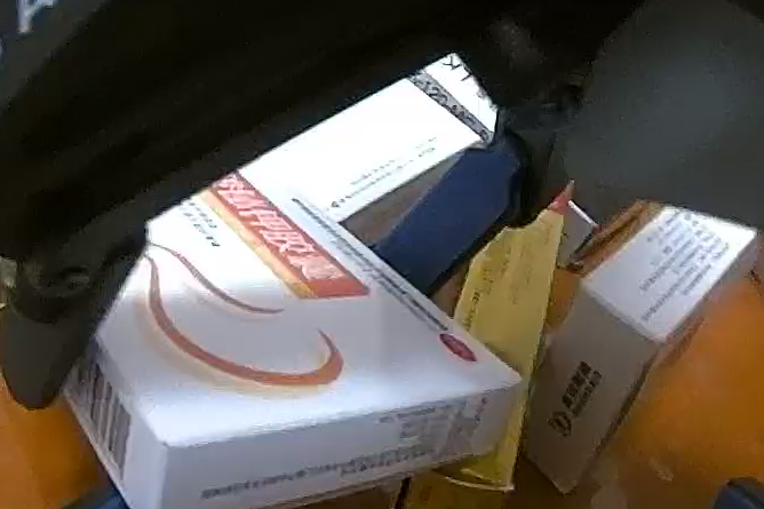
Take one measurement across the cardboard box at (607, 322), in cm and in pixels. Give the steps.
Real size: about 2.7 cm
Endpoints: (569, 292), (658, 362)
Size in pixels = sqrt((658 - 569)^2 + (362 - 292)^2) = 113 px
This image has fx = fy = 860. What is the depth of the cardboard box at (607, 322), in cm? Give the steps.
Depth = focal length * real size / size in pixels = 860 * 2.7 / 113 = 20.5 cm
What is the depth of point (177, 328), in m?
0.15
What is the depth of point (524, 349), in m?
0.21
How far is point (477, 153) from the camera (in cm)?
18.7
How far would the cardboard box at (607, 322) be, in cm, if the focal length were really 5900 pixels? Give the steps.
Depth = focal length * real size / size in pixels = 5900 * 2.7 / 113 = 141.0 cm
